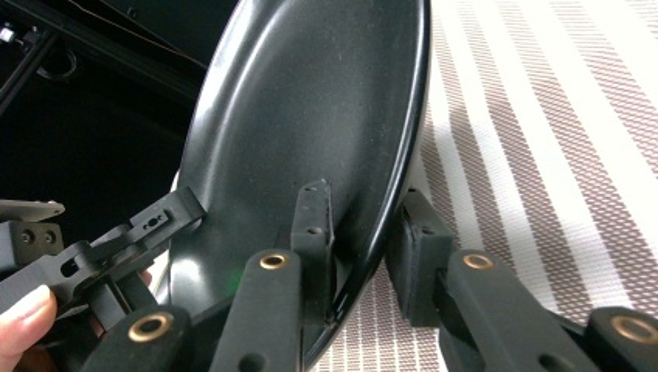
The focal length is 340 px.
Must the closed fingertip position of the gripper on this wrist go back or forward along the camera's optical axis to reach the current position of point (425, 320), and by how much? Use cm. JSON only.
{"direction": "back", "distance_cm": 3.6}

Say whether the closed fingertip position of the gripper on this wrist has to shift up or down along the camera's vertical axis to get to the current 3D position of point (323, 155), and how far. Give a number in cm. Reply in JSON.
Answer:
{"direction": "up", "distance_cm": 2.0}

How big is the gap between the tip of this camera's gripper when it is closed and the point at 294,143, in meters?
0.076

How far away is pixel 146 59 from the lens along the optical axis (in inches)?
60.11

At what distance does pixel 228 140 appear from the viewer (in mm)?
238

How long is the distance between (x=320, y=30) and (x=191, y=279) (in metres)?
0.170

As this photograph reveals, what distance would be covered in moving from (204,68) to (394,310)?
5.656 feet

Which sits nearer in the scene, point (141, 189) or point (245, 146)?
point (245, 146)

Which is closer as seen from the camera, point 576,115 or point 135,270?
point 576,115

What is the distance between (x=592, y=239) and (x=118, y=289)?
0.816ft

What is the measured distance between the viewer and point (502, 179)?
6.61 inches

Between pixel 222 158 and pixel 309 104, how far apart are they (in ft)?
0.312

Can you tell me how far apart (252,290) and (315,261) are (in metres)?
0.017

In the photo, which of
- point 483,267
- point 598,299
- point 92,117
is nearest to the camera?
point 483,267

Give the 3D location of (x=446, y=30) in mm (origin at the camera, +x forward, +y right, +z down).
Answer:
(237, 83, -110)

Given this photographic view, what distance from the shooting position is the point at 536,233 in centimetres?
14.7

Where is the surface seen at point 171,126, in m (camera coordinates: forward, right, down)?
(1.632, -0.761, -0.288)

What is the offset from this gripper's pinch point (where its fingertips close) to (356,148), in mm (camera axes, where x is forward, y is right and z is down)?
(6, 1, -20)

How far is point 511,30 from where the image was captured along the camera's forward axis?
194 mm

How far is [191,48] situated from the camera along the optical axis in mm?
1613

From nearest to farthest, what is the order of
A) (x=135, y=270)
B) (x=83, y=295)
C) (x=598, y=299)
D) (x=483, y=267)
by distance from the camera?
(x=483, y=267) → (x=598, y=299) → (x=83, y=295) → (x=135, y=270)

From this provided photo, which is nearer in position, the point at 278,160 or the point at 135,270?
the point at 278,160

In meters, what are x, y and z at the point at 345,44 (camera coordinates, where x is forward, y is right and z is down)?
(0.148, 0.007, -0.062)

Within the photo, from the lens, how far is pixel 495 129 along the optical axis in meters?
0.180

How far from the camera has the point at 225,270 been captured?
198 millimetres

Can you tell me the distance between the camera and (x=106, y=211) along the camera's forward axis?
4.458 feet
